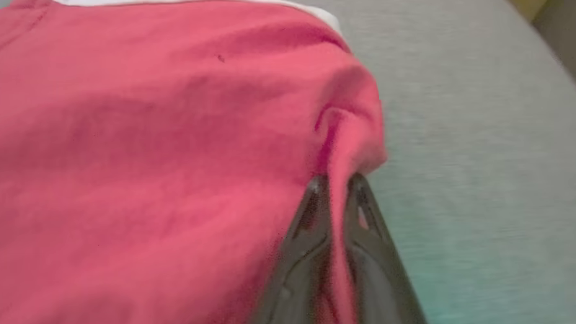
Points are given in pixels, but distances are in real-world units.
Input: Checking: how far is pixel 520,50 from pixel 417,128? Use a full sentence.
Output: From pixel 520,50 to pixel 417,128 it is 11.3 centimeters.
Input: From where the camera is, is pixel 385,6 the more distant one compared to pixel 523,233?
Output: Yes
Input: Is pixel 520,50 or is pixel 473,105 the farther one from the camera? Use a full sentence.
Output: Between pixel 520,50 and pixel 473,105, the one lying at greater depth is pixel 520,50.
